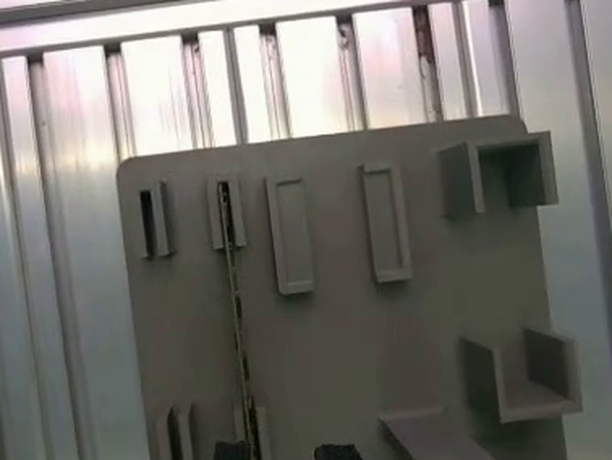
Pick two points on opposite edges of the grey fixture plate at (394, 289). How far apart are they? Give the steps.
Physical size ≈ 20.4 cm
Edge pixels: (142, 375), (548, 325)
Apparent size = √((548 - 142)² + (375 - 325)²) = 409 px
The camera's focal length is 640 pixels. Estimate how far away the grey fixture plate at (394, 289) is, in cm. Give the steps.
Depth = focal length × physical size / apparent size = 640 × 20.4 / 409 = 31.9 cm
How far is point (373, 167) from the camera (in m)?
0.308
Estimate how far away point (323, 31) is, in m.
0.327
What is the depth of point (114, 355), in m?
0.323
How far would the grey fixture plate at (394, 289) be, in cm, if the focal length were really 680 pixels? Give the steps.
Depth = focal length × physical size / apparent size = 680 × 20.4 / 409 = 33.9 cm
